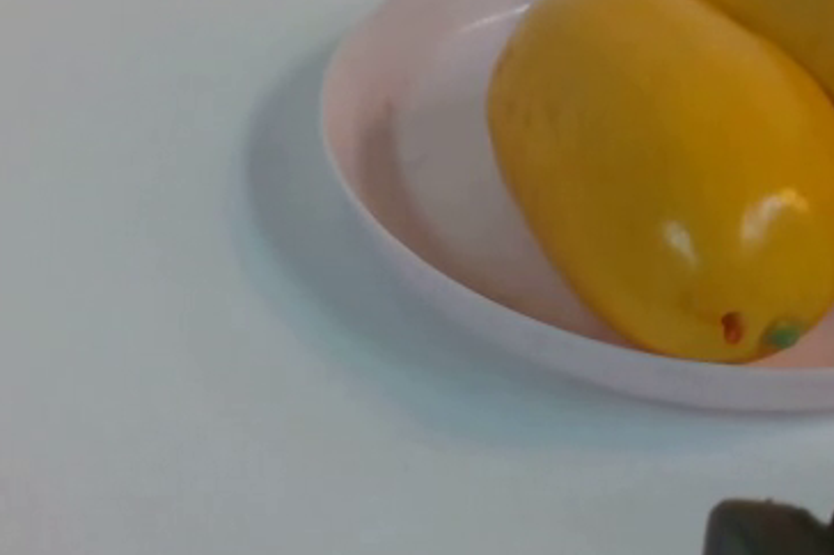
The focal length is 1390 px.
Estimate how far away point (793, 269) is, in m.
0.255
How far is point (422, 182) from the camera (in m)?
0.341
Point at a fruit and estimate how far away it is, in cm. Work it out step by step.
Pixel: (681, 168)
Edges: (565, 274), (783, 55)
Apparent span = sqrt((783 - 565)^2 + (274 - 55)^2) = 309 px
True span ≈ 6.1 cm
Distance from the camera = focal length * true span / apparent span = 1390 * 6.1 / 309 = 27.4 cm
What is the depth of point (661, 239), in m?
0.261
